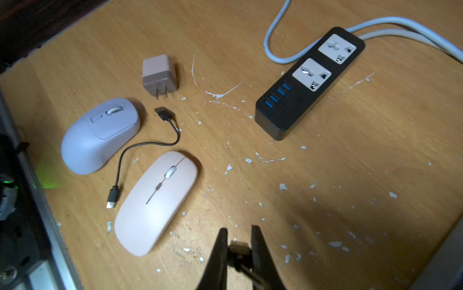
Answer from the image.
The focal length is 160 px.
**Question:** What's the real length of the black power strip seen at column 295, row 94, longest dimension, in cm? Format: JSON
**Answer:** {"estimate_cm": 16.1}

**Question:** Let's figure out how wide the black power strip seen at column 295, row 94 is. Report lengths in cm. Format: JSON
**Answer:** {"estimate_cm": 5.0}

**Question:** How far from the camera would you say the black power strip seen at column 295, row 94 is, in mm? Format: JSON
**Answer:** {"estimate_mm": 191}

